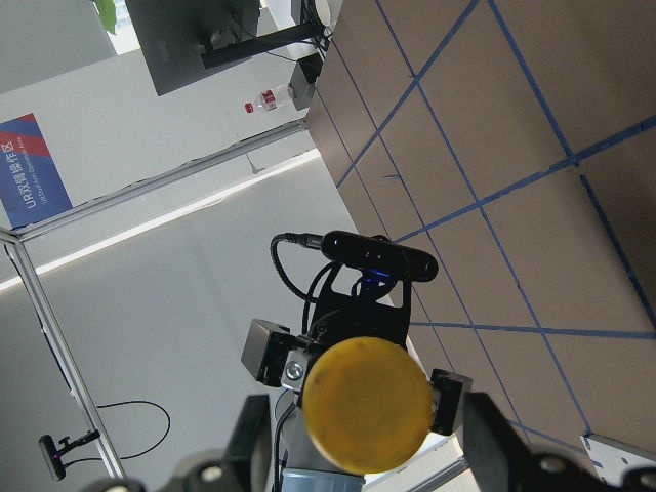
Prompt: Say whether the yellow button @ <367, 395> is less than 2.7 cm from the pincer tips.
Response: Yep.

